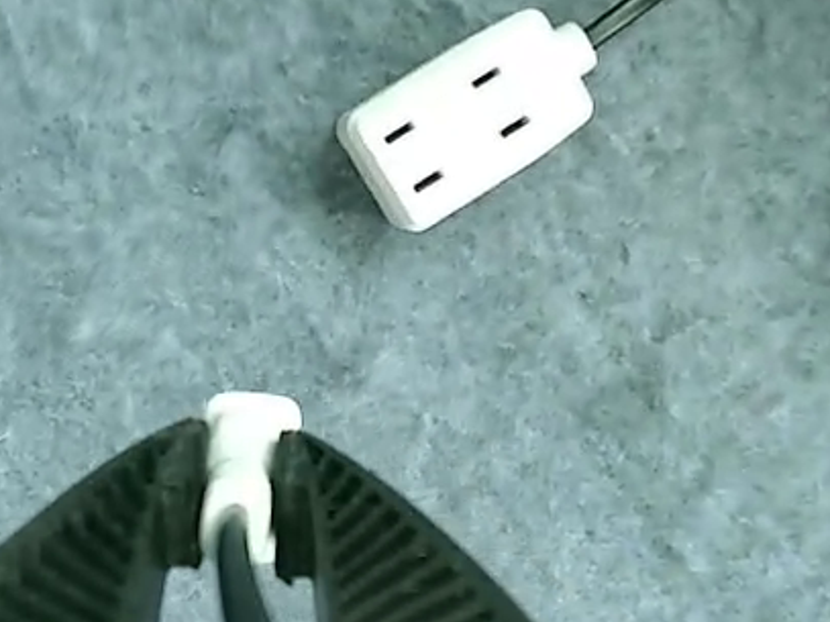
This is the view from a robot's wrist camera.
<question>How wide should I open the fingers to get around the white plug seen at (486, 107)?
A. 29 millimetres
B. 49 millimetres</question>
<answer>A</answer>
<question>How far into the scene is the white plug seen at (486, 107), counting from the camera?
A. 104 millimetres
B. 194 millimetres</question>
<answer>B</answer>
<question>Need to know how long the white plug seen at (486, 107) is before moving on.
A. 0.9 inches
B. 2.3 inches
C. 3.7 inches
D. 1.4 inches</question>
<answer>B</answer>
